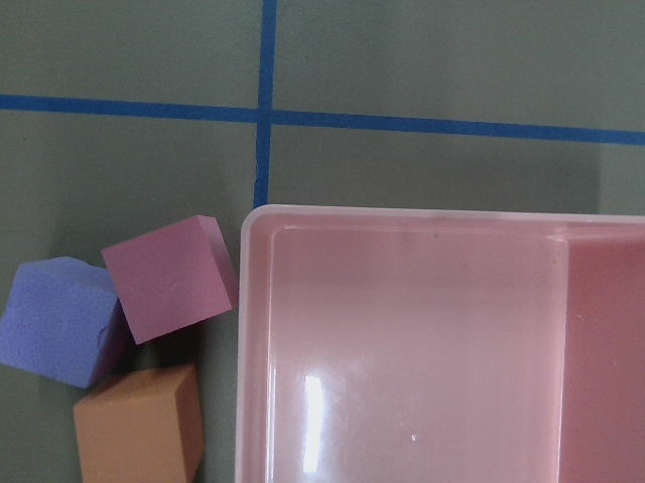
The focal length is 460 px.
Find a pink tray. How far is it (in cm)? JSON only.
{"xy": [421, 346], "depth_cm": 34.5}
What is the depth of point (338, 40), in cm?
33.6
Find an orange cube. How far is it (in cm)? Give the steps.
Location: (139, 432)
Edge pixels: (76, 437), (201, 422)
Size in the image = √((201 − 76)² + (437 − 422)²) = 126 px
Physical size ≈ 8.0 cm
Distance from the camera = focal length × physical size ÷ size in the image = 460 × 8.0 ÷ 126 = 29.2 cm
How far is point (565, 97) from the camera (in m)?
0.349
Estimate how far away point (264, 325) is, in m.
0.332
